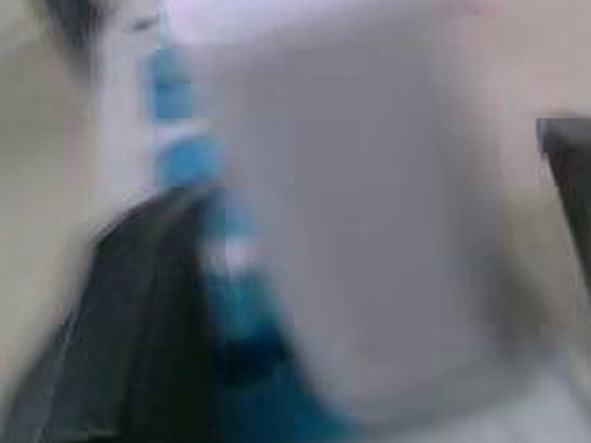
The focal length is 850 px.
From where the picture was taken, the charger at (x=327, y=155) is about 3.0 inches away.
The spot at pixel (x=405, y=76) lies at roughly 2.9 inches from the camera.
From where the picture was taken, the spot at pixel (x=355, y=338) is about 3.4 inches away.
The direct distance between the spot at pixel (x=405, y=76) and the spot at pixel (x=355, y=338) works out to 1.1 inches.
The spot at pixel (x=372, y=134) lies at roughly 3.0 inches from the camera.
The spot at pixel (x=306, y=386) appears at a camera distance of 3.6 inches.
